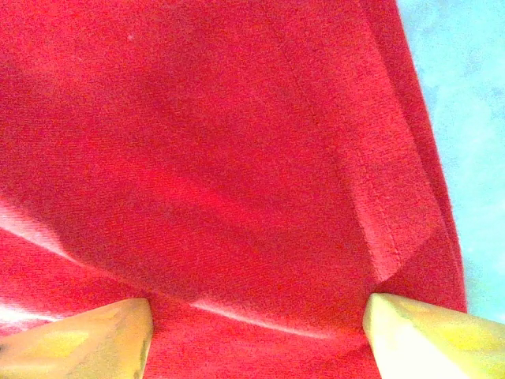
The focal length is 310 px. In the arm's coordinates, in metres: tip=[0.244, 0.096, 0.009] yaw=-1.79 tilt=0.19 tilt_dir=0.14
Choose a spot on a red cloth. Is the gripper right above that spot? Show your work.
Red cloth: at (230, 158)
Spot straight below the gripper: (260, 310)
Offset right in the image: about -0.006 m
Offset up in the image: about 0.047 m
Image right, in the arm's axes = (cos(yaw), sin(yaw)) = (cos(-1.79), sin(-1.79)) = (-0.217, -0.976)
Image up, in the arm's axes = (-sin(yaw), cos(yaw)) = (0.976, -0.217)
Move = offset right * image right + offset up * image up = -0.006 * (-0.217, -0.976) + 0.047 * (0.976, -0.217) = (0.047, -0.004) m
Target = tip + move = (0.244, 0.096) + (0.047, -0.004) = (0.291, 0.092) m
Distance to move = sqrt(0.047^2 + (-0.004)^2) = 0.047 m
Lined up (within 0.02 m)? 0.047 >= 0.02, so no
